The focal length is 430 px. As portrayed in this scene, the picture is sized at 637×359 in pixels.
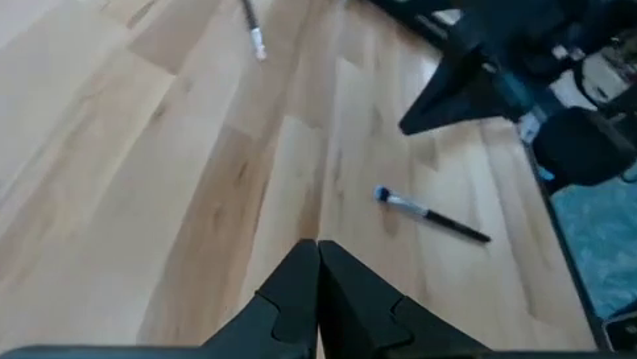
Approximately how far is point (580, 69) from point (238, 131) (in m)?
0.226

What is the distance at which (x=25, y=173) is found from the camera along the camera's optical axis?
0.199 m

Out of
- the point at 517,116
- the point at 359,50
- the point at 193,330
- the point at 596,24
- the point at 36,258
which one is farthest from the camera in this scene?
the point at 359,50

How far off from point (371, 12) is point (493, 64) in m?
0.359

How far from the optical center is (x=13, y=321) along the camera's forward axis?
16.2cm

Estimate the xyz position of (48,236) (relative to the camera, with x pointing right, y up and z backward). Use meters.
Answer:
(-0.126, -0.027, -0.188)

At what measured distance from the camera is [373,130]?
0.420 meters

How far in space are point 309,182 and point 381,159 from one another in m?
0.103

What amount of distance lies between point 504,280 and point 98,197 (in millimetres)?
348

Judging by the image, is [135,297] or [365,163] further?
[365,163]

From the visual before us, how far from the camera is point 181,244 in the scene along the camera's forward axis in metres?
0.228

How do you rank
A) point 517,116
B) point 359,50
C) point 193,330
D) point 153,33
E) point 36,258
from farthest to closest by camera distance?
point 359,50 > point 153,33 > point 517,116 > point 193,330 > point 36,258

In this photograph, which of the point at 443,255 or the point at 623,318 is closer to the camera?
the point at 443,255

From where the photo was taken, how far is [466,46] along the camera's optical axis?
28.8cm

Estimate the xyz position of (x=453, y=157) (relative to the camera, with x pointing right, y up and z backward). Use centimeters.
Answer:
(14.7, 2.4, -48.4)

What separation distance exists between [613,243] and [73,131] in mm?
2620

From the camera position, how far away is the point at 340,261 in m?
0.091

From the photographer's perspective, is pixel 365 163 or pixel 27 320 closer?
pixel 27 320

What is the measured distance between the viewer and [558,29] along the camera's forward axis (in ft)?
0.788

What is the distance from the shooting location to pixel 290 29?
0.444 meters

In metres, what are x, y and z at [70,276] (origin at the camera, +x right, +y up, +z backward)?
(-0.113, -0.044, -0.185)

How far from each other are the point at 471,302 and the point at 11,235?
31.9cm

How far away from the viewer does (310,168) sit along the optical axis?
1.085 ft
